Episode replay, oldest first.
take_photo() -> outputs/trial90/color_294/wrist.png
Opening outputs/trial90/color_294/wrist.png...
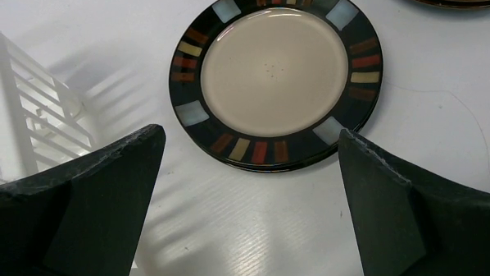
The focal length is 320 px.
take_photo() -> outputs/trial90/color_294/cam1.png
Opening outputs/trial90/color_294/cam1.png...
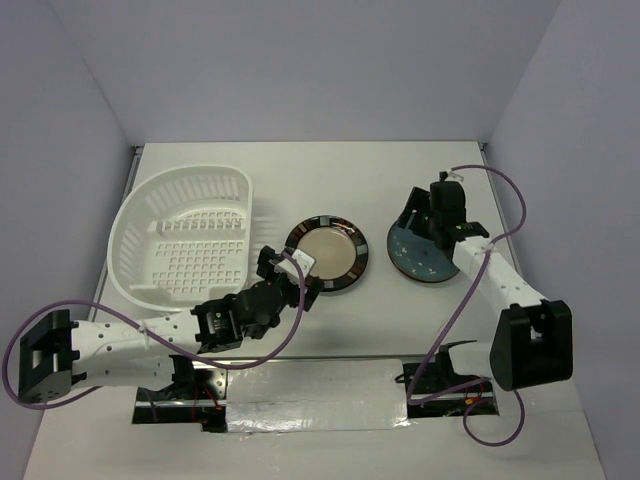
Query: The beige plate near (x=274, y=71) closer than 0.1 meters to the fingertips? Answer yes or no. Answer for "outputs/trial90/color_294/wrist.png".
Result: no
